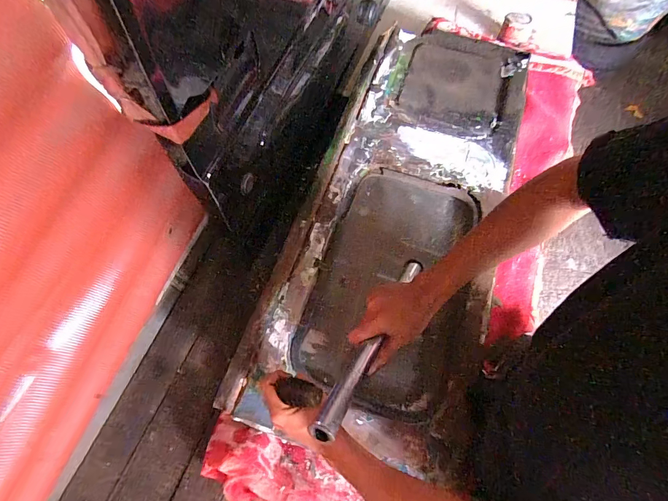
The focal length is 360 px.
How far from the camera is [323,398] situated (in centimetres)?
47.8

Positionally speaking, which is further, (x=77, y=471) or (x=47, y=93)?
(x=77, y=471)

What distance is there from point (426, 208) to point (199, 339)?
0.52 meters

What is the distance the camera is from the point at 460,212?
72.9cm

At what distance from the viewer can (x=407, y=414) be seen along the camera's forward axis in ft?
1.89

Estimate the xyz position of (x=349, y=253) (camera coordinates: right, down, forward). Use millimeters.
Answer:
(30, 4, 685)

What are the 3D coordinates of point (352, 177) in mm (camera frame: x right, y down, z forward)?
(38, -150, 742)

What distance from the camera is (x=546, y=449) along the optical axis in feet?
1.68

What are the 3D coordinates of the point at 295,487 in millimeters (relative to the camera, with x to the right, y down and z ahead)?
(-58, 365, 571)

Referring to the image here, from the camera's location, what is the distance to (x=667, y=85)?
1.92 metres

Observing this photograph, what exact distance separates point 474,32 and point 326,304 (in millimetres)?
879

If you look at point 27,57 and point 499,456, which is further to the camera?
point 499,456

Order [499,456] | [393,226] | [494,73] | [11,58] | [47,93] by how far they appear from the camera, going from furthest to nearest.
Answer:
[494,73] > [393,226] > [499,456] > [47,93] > [11,58]

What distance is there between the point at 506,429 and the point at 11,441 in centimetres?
61.3

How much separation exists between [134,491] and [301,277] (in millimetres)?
429

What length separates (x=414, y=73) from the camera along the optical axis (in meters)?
0.88

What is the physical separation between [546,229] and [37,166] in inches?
23.26

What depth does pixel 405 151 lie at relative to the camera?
0.77 metres

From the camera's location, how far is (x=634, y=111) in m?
1.90

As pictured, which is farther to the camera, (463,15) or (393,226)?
(463,15)

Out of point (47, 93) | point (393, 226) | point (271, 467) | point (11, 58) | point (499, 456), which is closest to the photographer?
point (11, 58)

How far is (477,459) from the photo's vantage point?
0.53 m

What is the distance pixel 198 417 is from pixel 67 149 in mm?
471
